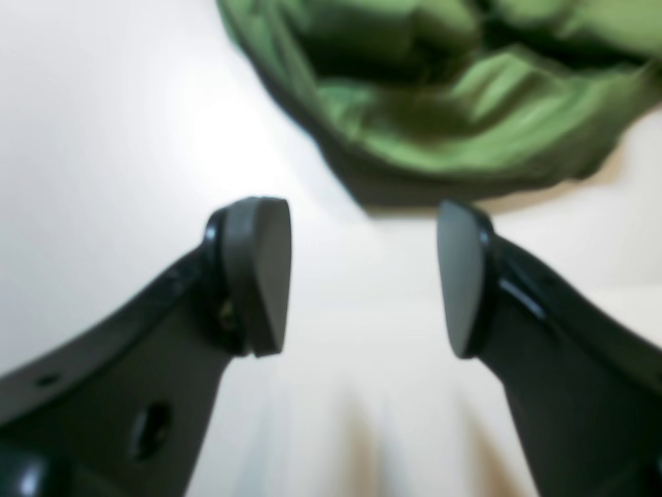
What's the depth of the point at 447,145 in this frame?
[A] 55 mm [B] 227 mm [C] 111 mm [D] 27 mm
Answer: [B] 227 mm
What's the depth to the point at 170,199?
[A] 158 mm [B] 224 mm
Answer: [B] 224 mm
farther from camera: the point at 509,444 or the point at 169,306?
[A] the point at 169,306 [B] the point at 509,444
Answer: [B] the point at 509,444
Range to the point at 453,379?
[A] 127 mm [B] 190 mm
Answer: [B] 190 mm
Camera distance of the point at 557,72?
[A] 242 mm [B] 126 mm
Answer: [A] 242 mm
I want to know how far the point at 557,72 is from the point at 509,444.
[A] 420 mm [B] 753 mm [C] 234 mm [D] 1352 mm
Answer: [C] 234 mm
